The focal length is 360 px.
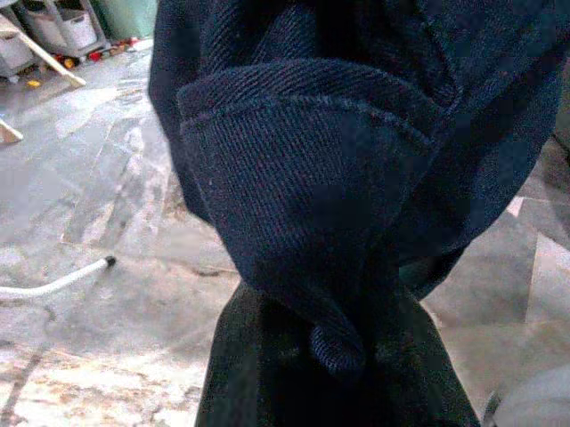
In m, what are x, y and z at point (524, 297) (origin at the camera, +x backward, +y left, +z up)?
(-0.943, -0.607, -0.221)

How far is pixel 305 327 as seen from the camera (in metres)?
0.061

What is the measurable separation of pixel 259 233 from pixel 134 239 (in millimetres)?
1153

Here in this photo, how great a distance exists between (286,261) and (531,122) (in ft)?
0.236

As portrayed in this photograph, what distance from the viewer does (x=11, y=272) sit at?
103.5 cm

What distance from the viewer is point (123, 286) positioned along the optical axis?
0.986 m

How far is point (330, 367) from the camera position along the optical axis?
58mm

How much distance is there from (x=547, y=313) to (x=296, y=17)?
1.106 meters

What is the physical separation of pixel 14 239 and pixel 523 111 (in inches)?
54.72

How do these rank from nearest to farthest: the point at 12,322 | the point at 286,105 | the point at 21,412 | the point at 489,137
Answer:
the point at 286,105 < the point at 489,137 < the point at 21,412 < the point at 12,322

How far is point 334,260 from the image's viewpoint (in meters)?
0.059

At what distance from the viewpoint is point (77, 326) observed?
2.985ft

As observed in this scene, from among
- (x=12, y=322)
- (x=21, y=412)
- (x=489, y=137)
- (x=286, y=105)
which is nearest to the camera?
(x=286, y=105)

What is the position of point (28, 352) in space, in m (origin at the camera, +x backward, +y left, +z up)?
(-0.869, 0.632, -0.338)

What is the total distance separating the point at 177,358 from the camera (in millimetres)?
845

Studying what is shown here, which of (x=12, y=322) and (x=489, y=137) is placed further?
(x=12, y=322)

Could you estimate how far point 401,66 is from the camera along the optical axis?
6.3 cm

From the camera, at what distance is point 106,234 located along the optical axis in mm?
1126

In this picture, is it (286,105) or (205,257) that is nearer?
(286,105)

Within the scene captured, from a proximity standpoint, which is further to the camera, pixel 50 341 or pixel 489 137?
pixel 50 341

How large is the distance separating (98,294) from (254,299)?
1060 millimetres

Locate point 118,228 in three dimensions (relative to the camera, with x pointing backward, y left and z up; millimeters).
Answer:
(-1142, 541, -49)

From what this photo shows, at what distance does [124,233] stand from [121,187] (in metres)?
0.237
